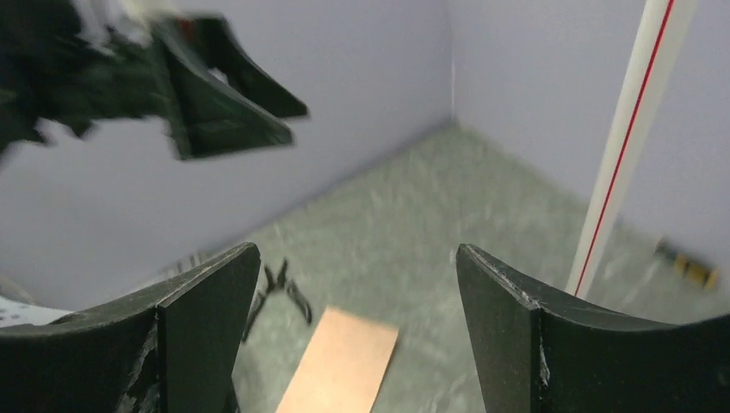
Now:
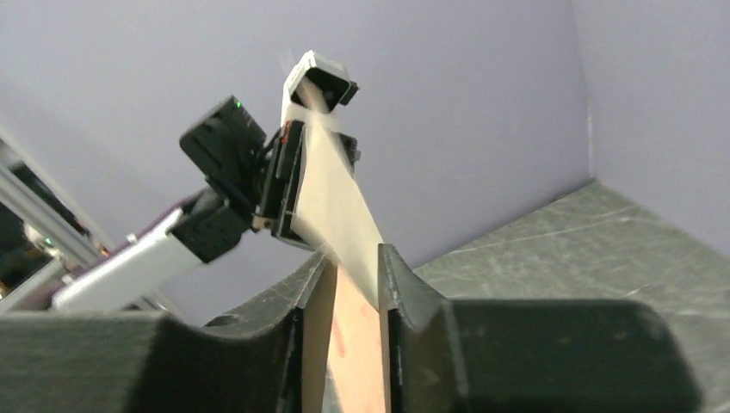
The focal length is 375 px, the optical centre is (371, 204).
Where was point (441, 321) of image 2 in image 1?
on the gripper
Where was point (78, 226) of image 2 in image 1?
out of view
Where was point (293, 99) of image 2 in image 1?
moved
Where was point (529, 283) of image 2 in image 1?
[406, 213]
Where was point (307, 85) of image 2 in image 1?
moved
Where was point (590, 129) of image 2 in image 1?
[455, 76]
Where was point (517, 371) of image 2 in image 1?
on the gripper
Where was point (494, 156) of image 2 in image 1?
[374, 96]
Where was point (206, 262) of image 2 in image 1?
moved
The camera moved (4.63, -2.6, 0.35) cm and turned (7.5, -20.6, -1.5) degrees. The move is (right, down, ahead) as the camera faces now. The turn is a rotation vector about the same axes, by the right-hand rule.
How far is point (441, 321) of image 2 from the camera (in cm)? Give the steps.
Same point in image 1: it moves with the camera, so can't triangulate
Depth by eye ≈ 3.4 cm
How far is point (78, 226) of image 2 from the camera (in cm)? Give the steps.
Same point in image 1: out of view, so can't triangulate
Depth by eye ≈ 71.8 cm
